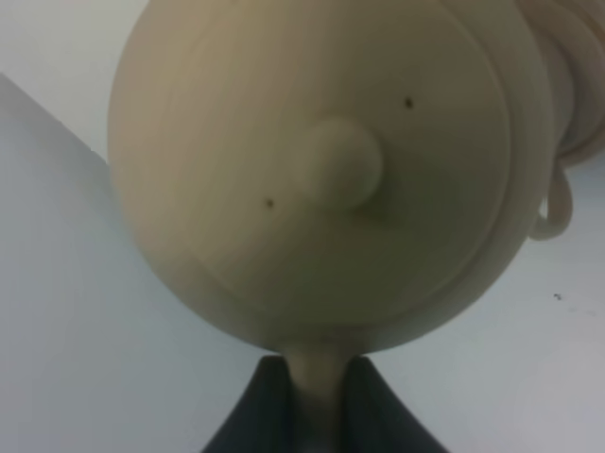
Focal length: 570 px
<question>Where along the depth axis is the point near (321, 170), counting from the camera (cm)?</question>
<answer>8.7</answer>
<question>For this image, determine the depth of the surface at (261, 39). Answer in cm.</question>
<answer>8.5</answer>
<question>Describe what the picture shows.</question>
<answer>A close-up from a gripper camera shows a large, rounded beige object with a central knob and two small dark holes, above dark gripper fingers and against a pale grey-white surface.</answer>
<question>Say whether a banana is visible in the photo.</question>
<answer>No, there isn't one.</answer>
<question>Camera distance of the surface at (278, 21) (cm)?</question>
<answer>8.4</answer>
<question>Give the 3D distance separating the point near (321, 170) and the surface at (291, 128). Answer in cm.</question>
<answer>0.8</answer>
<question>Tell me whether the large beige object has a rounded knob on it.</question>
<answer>Yes, it does.</answer>
